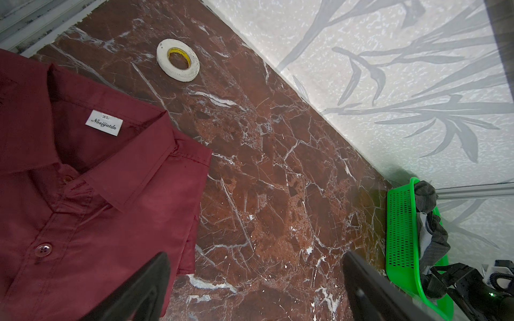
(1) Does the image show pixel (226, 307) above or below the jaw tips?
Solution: Below.
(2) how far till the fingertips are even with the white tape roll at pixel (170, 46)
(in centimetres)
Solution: 31.6 cm.
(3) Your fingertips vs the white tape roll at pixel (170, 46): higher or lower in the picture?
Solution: Lower.
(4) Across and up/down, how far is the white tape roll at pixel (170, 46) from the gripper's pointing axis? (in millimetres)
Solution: Left: 150 mm; up: 114 mm.
